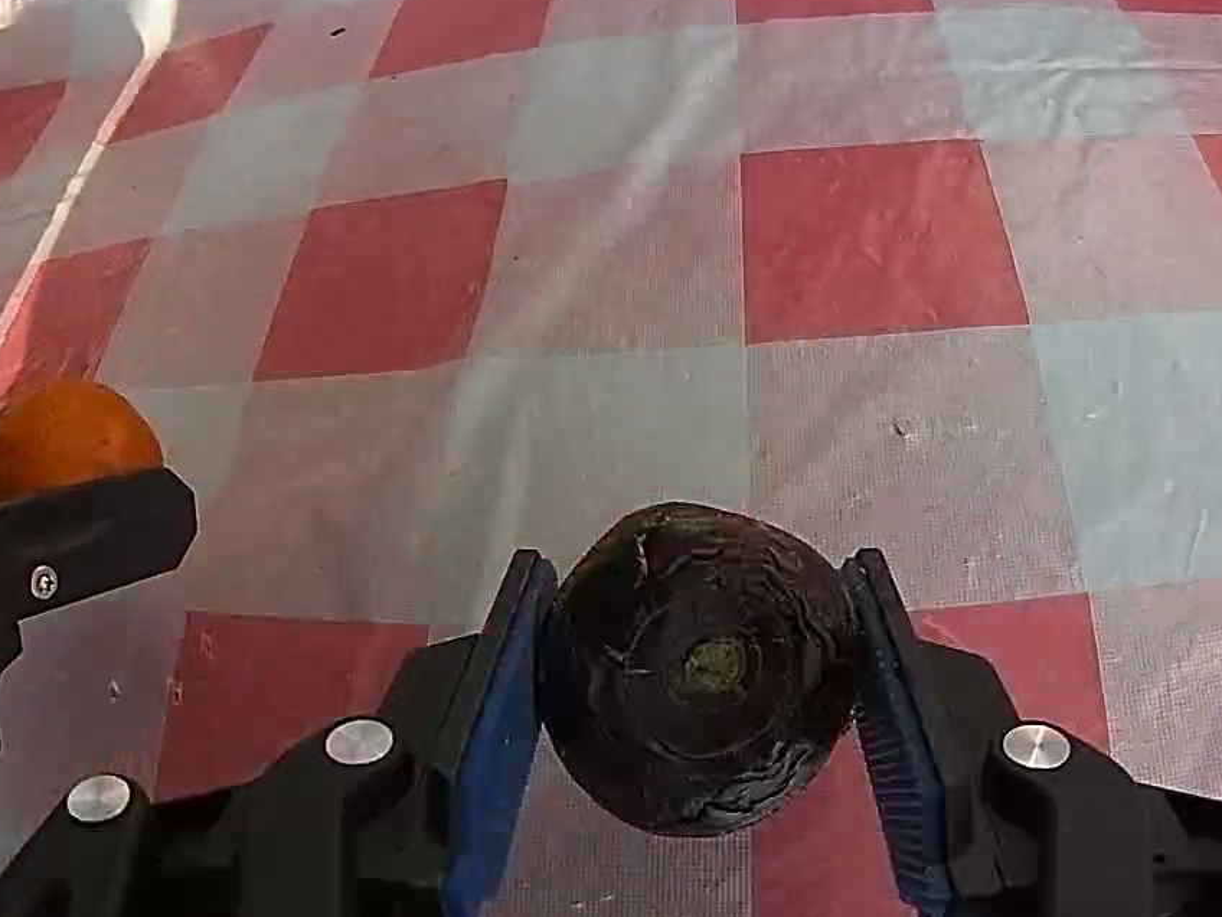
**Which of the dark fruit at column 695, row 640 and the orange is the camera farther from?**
orange

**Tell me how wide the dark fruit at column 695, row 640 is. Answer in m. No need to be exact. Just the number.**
0.04

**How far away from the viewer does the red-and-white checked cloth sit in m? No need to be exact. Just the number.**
0.21

